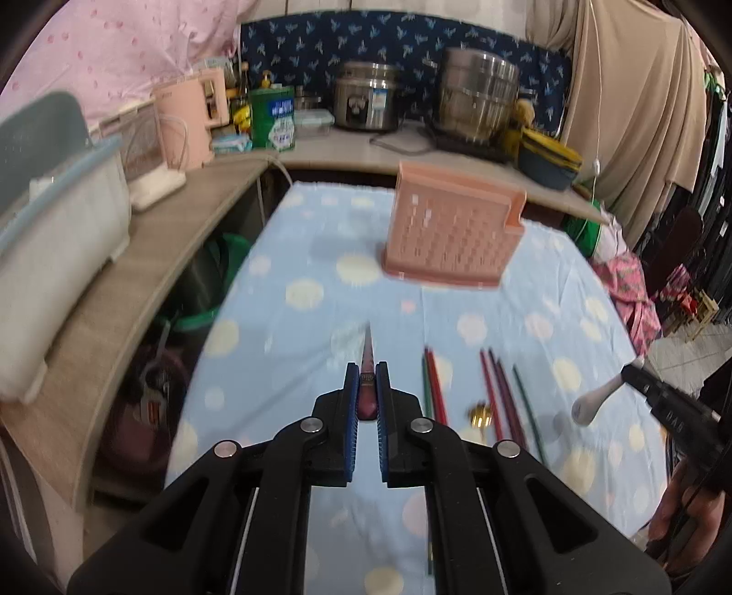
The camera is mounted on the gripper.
Is it more than 43 cm from the camera to the surface at (x=519, y=437)?
A) No
B) Yes
=> A
Please compute the straight-line distance between the surface at (x=519, y=437) and the surface at (x=208, y=172).
A) 73 cm
B) 665 cm
C) 319 cm
D) 153 cm
=> A
How much farther from the viewer is the surface at (x=208, y=172) than the surface at (x=475, y=273)?
A) 9 cm
B) 40 cm
C) 24 cm
D) 14 cm
=> D
Given the surface at (x=306, y=346) and the surface at (x=388, y=424), return the one closer to the camera.
A) the surface at (x=388, y=424)
B) the surface at (x=306, y=346)
=> A
I'm trying to tell which is farther from the camera, the surface at (x=582, y=462) or the surface at (x=198, y=178).
A) the surface at (x=582, y=462)
B) the surface at (x=198, y=178)
=> B
Tell me how far it is between the surface at (x=388, y=424) and the surface at (x=582, y=462).
A) 32 cm
B) 4 cm
C) 8 cm
D) 16 cm
=> A
